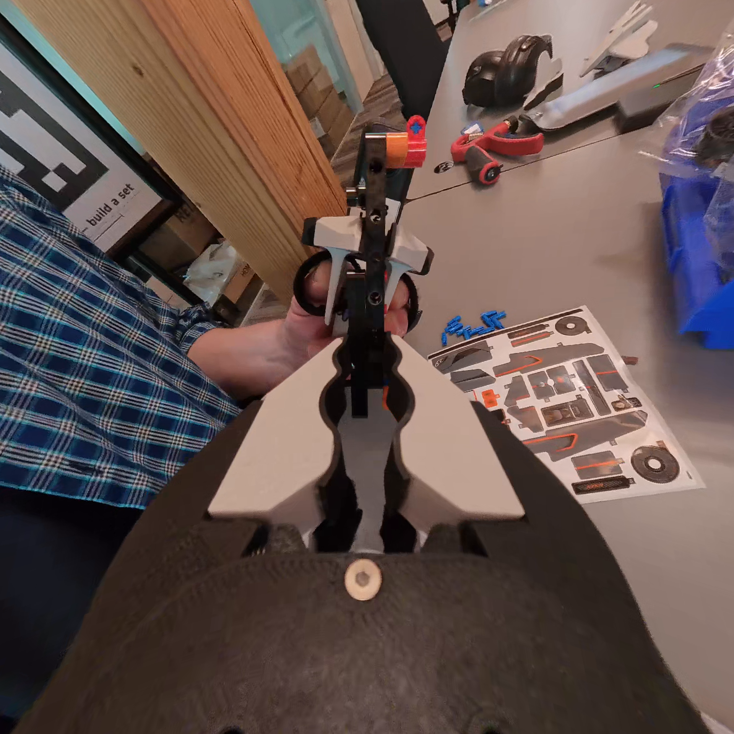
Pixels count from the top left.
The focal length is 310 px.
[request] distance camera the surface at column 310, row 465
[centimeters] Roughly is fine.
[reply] 7 centimetres
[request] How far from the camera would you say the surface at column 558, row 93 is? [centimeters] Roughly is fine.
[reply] 51 centimetres
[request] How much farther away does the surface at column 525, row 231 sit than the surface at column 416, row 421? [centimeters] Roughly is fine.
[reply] 28 centimetres
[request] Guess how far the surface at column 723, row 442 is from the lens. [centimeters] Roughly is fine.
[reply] 19 centimetres
